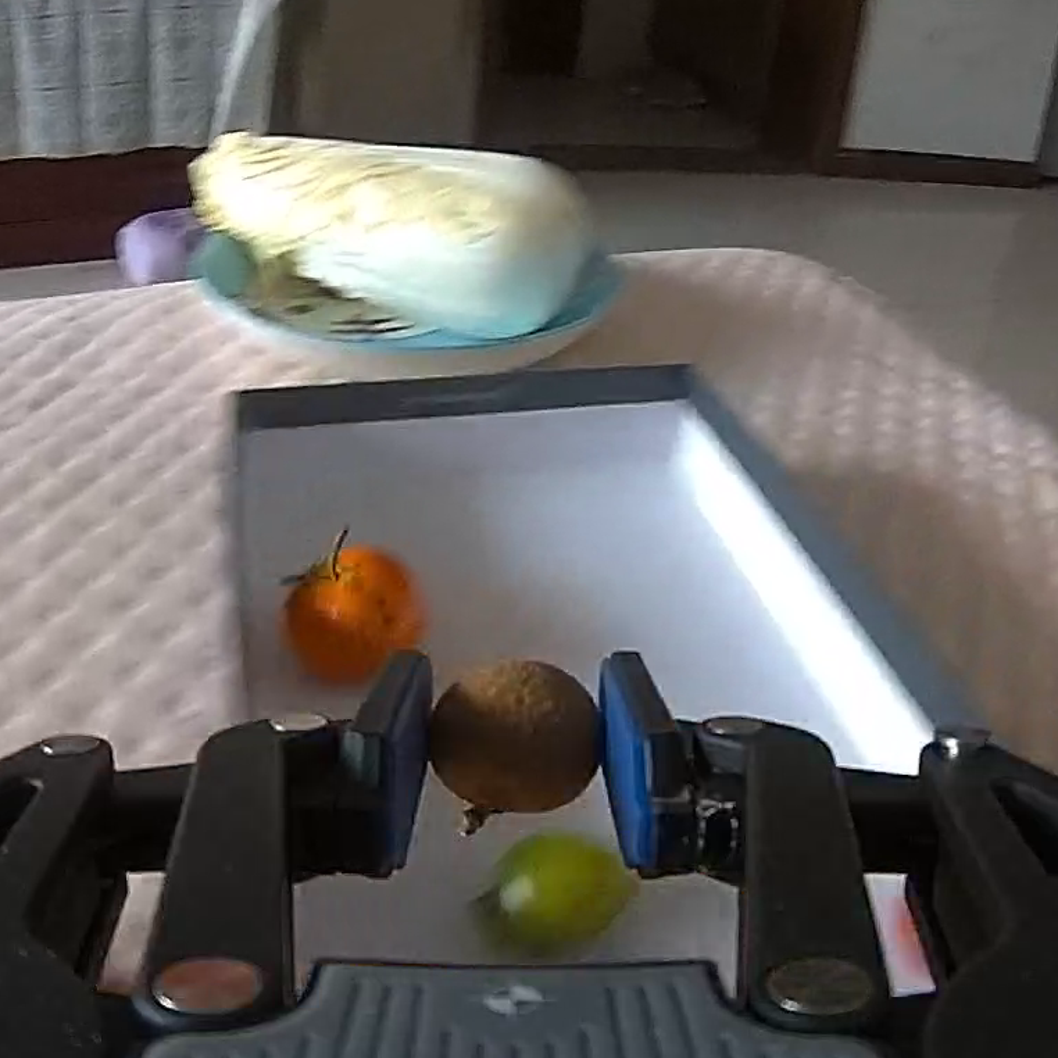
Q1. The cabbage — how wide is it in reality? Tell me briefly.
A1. The cabbage: about 76 mm.

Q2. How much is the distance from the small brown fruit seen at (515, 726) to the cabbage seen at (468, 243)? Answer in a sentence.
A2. It's about 340 mm.

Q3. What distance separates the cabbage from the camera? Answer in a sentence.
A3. Its depth is about 451 mm.

